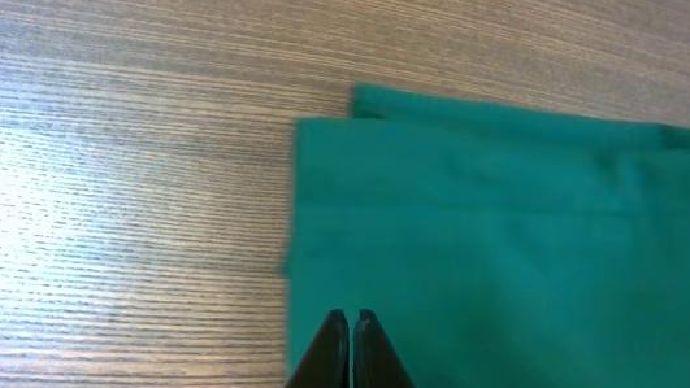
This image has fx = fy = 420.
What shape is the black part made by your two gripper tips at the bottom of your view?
Together they form a dark, pointed shape, with each tip narrowing towards the top.
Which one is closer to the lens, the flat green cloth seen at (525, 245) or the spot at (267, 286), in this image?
the spot at (267, 286)
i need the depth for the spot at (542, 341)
22.8 centimeters
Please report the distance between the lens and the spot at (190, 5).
21.5 centimeters
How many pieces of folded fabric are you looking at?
There appears to be one piece of folded fabric.
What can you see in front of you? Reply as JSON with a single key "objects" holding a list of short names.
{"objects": ["teal cloth", "wood-grain surface", "black gripper fingers"]}
